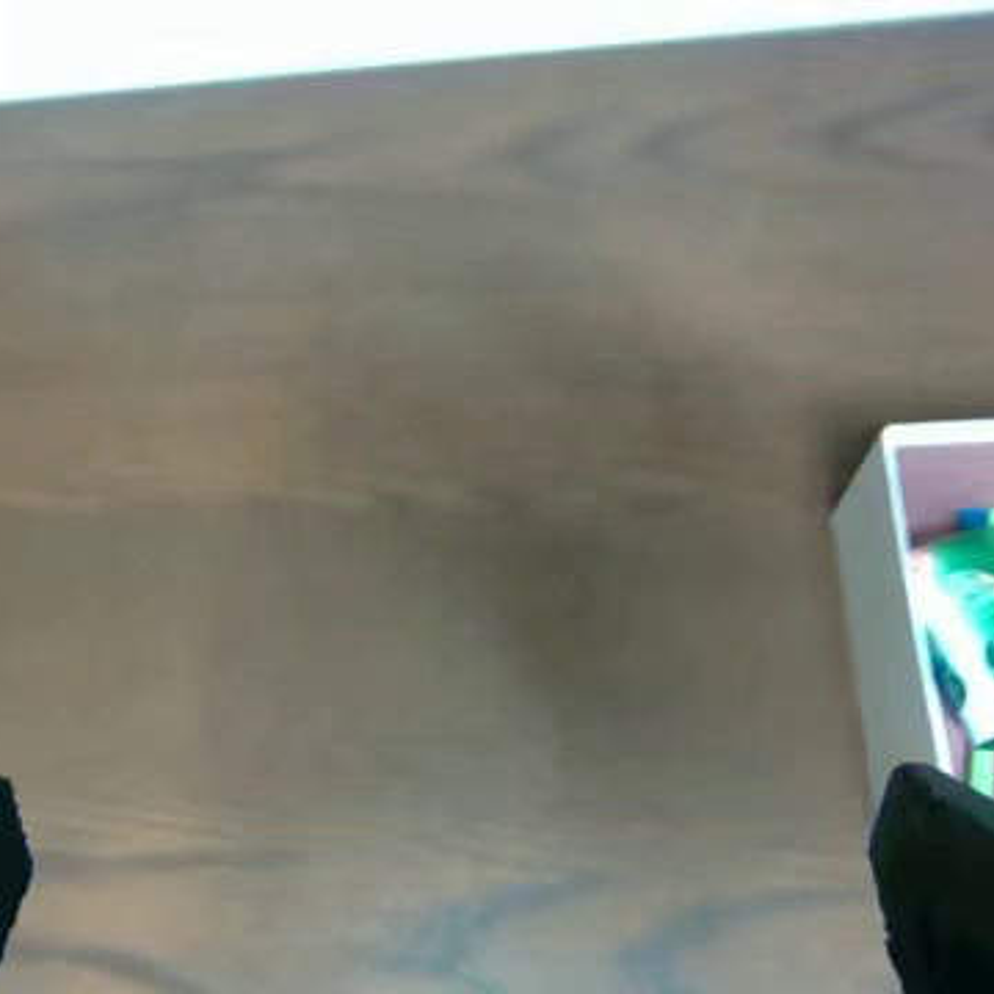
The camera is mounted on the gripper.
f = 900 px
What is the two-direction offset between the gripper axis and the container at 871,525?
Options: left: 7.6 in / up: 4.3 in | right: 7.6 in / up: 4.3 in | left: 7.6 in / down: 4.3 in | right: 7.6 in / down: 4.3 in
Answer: right: 7.6 in / down: 4.3 in
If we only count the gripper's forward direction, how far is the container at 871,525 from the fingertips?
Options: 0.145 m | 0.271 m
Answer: 0.271 m
